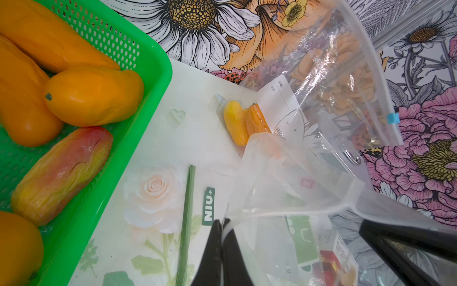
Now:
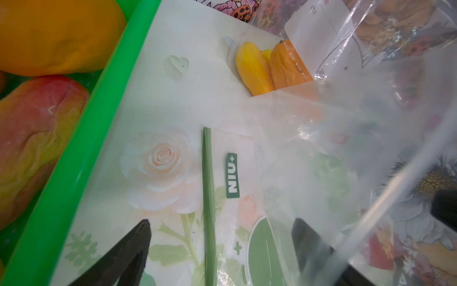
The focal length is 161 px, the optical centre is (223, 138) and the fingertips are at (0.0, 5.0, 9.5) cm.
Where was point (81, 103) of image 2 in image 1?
[108, 145]
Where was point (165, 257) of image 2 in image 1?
[145, 267]
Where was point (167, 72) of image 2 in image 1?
[168, 121]
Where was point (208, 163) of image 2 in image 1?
[190, 194]
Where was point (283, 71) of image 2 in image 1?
[252, 124]
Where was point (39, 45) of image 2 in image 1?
[94, 112]
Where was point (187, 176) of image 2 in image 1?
[172, 203]
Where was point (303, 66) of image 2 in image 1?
[265, 123]
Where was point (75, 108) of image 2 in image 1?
[103, 148]
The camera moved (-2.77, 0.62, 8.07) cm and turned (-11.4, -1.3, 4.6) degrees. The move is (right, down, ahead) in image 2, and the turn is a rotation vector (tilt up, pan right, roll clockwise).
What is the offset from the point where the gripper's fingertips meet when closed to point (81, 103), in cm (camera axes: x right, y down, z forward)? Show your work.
In image 1: (108, 145)
Lens distortion: small
Without the rotation = (108, 145) rotated by (11.4, 1.3, -4.6) degrees = (112, 122)
Shift in x = 112 - 81 = 31 px
Pixels from centre = 112 - 223 = -111 px
Depth = (focal length · move right - pixels from centre · move ahead) / shift = (161 · (-2.77) - (-111) · 8.07) / 31 = (-445.97 - (-895.77)) / 31 = 449.8 / 31 = 14.5 cm
Right of the camera ≈ -12.8 cm
Down from the camera ≈ -2.9 cm
Offset = (right, down, depth) - fingertips = (-12.8, -2.9, 14.5) - (0.0, 5.0, 9.5) = (-12.8, -7.9, 5.0) cm
Is that point where the fingertips would close? no
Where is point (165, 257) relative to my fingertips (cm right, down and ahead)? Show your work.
In image 1: (145, 267)
Lens distortion: small
Without the rotation = (145, 267) rotated by (11.4, 1.3, -4.6) degrees = (167, 225)
Shift in y = 225 - 257 = -32 px
Pixels from centre = 225 - 138 = 87 px
Depth = (focal length · move down - pixels from centre · move ahead) / shift = (161 · 0.62 - 87 · 8.07) / (-32) = (99.82 - 702.09) / (-32) = -602.27 / (-32) = 18.8 cm
Right of the camera ≈ -6.8 cm
Down from the camera ≈ 13.0 cm
Offset = (right, down, depth) - fingertips = (-6.8, 13.0, 18.8) - (0.0, 5.0, 9.5) = (-6.8, 8.0, 9.3) cm
Is that point where the fingertips would close? no
